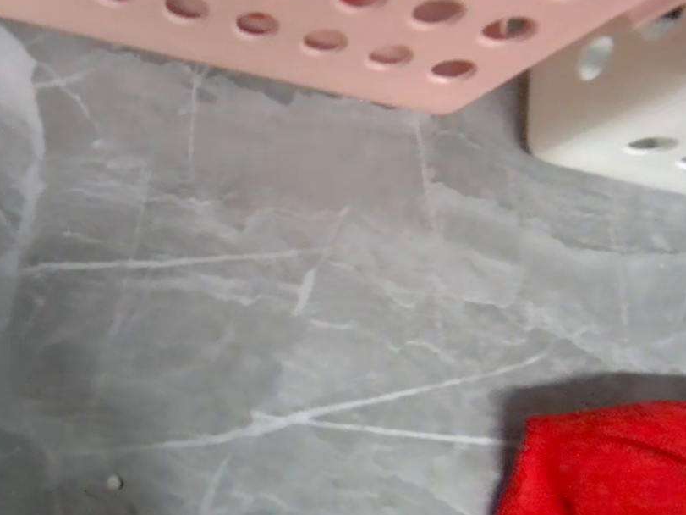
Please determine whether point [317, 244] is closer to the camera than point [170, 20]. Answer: No
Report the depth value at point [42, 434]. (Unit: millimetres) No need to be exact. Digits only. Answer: 106
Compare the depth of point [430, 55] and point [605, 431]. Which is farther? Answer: point [605, 431]
